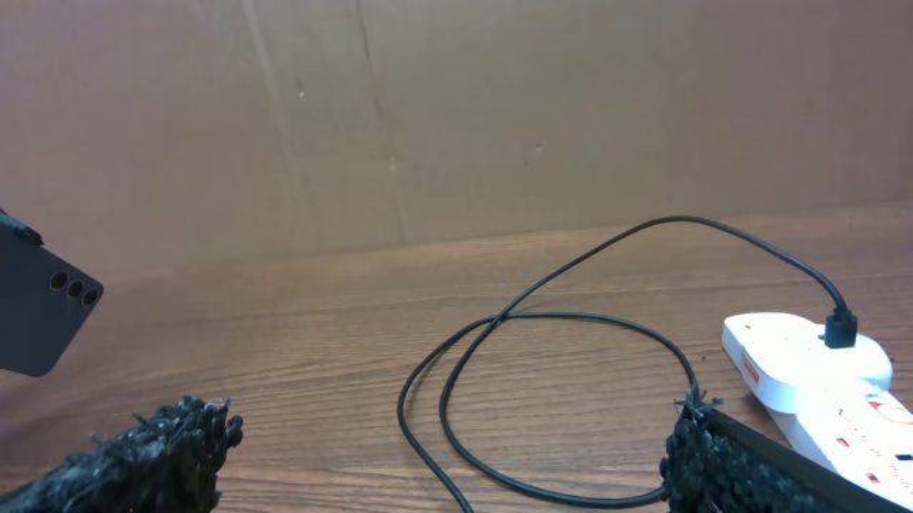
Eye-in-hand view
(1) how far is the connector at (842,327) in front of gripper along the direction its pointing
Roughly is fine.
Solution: 15 centimetres
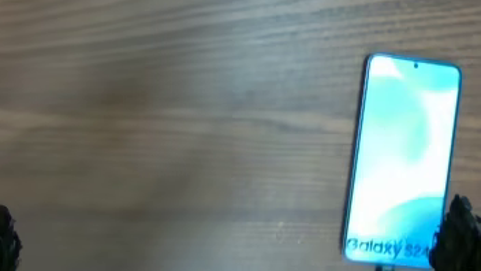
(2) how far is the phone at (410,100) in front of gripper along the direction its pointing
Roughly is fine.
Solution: 22 centimetres
